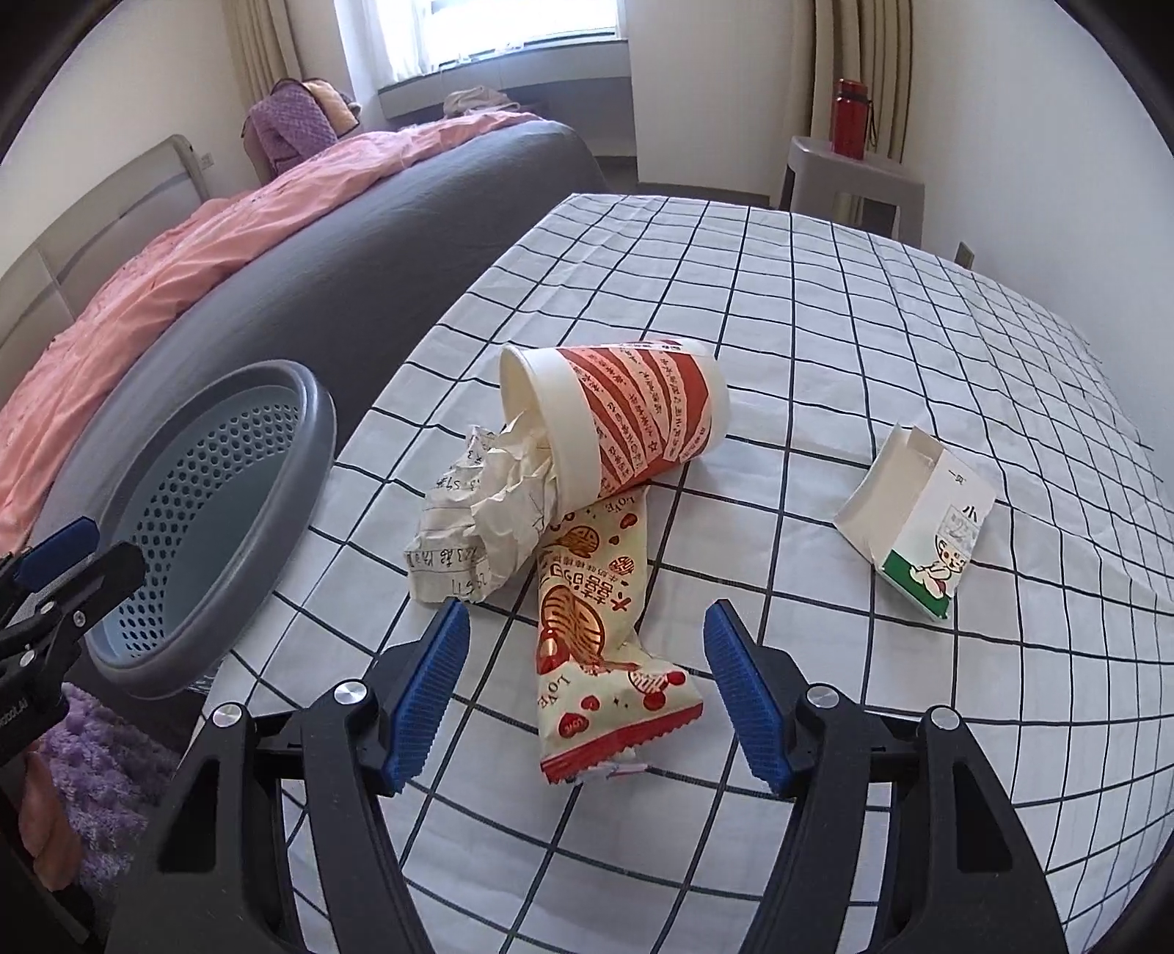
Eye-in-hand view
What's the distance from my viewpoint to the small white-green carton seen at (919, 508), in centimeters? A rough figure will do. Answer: Approximately 15 centimeters.
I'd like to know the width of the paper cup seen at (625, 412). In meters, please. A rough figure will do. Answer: It's about 0.06 meters across.
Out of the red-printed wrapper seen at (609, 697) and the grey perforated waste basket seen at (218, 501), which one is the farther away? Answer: The grey perforated waste basket is the farther one.
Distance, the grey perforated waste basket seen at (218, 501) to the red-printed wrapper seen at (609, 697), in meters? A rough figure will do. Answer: Looks like 0.43 meters.
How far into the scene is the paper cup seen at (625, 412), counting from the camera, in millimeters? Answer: Its depth is about 156 millimeters.
